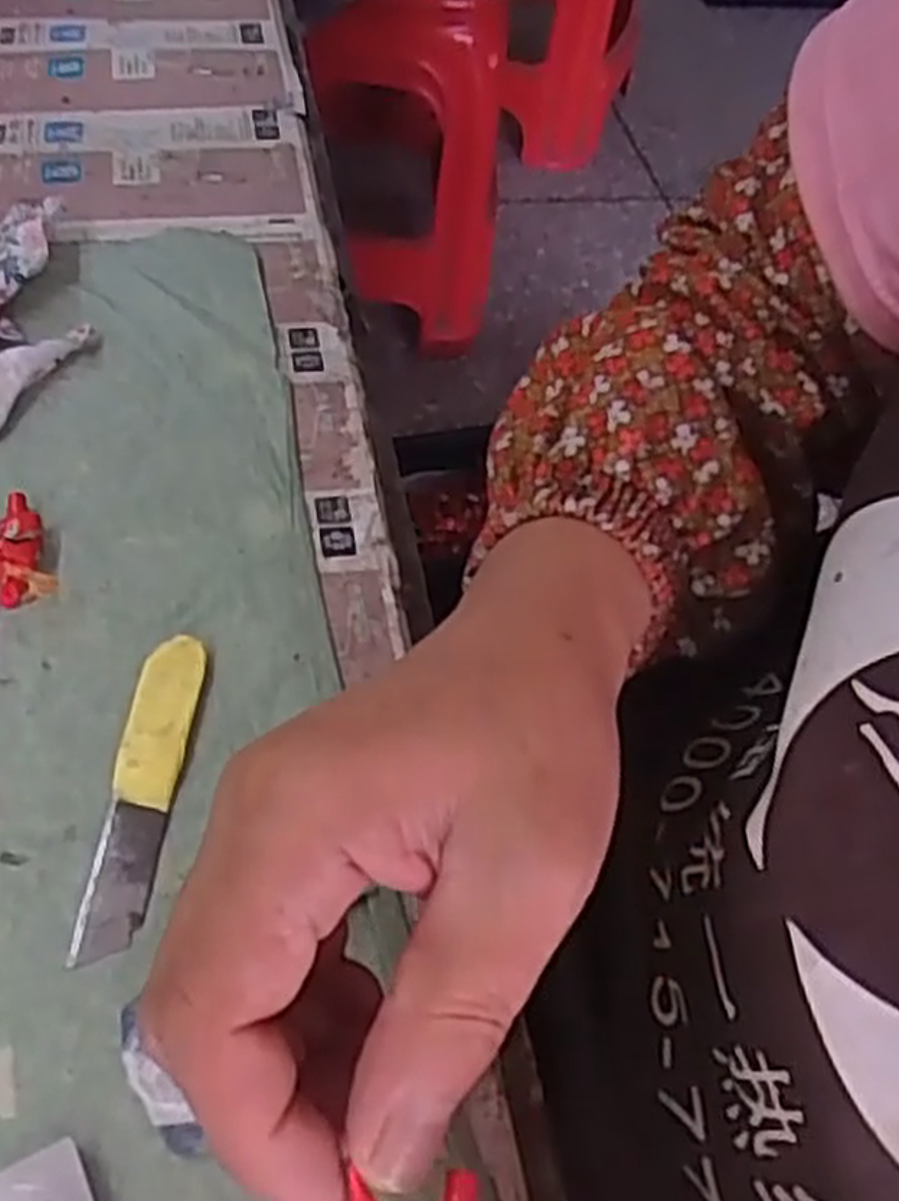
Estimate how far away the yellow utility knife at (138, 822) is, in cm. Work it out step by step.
Edges: (182, 635), (98, 961)
True size parallel to the image plane ≈ 10.5 cm
Apparent size = sqrt((182 - 98)^2 + (961 - 635)^2) = 337 px
Focal length ≈ 1090 px
Distance from the camera = focal length * true size / apparent size = 1090 * 10.5 / 337 = 34.0 cm
